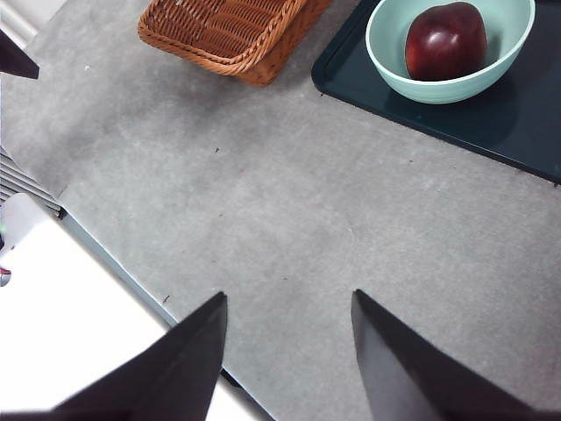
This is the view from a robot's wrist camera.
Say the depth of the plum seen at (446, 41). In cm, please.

Roughly 29.2 cm from the viewpoint.

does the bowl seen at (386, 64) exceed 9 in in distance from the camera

Yep

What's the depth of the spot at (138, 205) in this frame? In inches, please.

That's 16.7 in.

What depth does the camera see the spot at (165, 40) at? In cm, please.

Roughly 41.7 cm from the viewpoint.

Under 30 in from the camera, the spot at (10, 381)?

Yep

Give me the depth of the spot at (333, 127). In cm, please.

It's roughly 37.4 cm from the lens.

